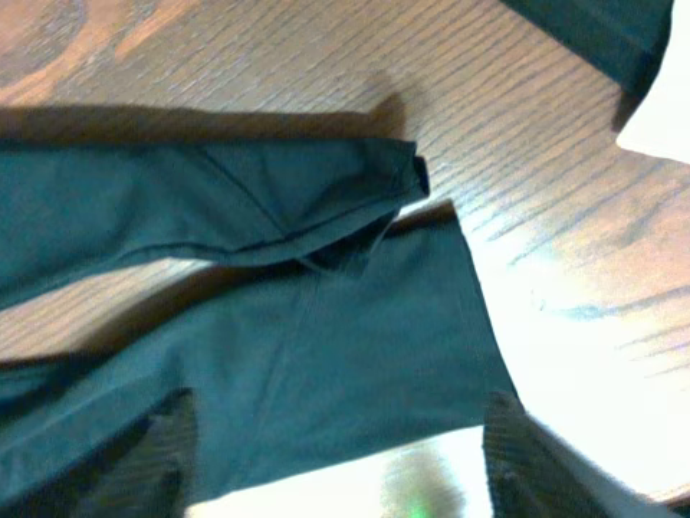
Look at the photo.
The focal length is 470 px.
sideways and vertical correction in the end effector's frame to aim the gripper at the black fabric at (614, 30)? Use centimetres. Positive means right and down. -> (9.8, -7.6)
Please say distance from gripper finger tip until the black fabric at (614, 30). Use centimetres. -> 17.0
